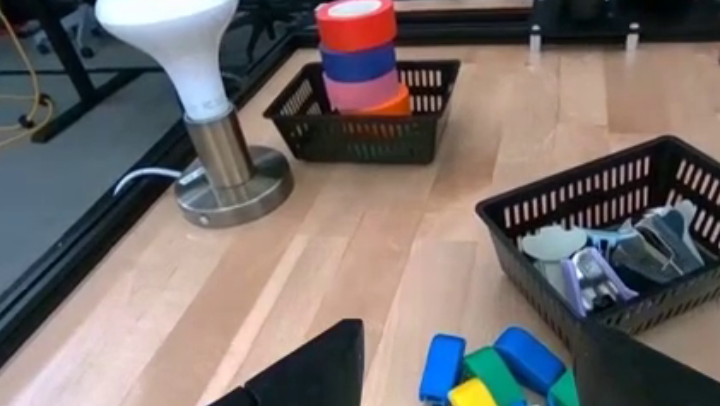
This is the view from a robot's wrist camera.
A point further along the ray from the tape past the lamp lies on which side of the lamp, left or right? left
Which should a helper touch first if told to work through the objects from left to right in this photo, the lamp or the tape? the lamp
